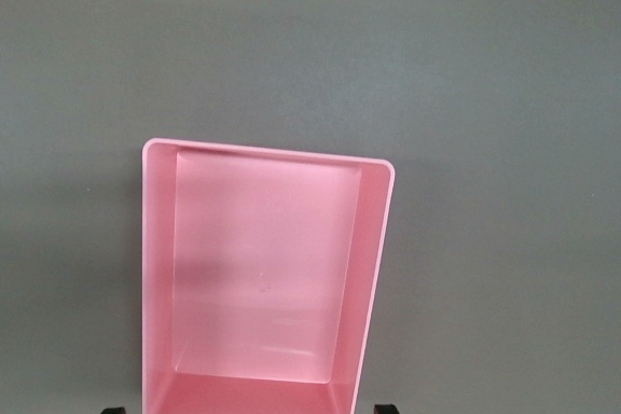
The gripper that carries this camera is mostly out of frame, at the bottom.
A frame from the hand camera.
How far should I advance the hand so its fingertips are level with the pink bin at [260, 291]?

~14.7 in

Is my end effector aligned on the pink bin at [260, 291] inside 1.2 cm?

no

